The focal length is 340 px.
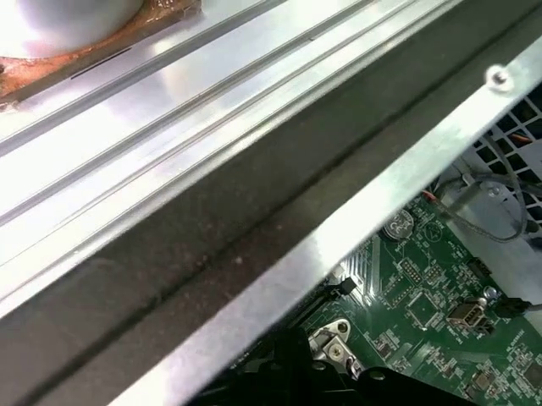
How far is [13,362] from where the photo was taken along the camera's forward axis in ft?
0.104

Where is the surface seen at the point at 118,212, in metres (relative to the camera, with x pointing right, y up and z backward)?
(-0.093, -0.004, -0.203)

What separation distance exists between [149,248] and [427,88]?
4.4 centimetres

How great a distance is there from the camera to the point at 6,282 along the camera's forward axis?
0.184 meters

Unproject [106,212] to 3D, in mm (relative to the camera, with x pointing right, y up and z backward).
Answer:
(-100, -4, -201)

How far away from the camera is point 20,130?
203 millimetres

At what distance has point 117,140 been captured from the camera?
212 mm

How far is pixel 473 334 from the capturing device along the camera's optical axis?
7.85 inches

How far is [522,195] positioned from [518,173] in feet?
0.053

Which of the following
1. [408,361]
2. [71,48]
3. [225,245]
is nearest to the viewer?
[225,245]

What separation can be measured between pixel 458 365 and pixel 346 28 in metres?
0.251

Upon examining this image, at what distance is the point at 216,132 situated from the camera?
0.226m

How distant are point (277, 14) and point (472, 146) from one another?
0.176 m

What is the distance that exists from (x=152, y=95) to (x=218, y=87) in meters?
0.045

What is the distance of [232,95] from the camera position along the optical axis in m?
0.234

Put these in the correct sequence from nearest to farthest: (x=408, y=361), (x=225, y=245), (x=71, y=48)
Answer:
(x=225, y=245) → (x=408, y=361) → (x=71, y=48)

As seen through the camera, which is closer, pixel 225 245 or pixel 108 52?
pixel 225 245

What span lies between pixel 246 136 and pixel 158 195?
0.231 ft

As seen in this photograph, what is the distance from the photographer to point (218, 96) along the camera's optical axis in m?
0.232

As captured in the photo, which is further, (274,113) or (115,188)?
(274,113)

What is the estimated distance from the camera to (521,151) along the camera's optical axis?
8.36 inches

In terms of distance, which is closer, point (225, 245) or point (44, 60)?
point (225, 245)

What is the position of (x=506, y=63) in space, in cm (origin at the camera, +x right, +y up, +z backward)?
(3.9, 2.4, -5.4)
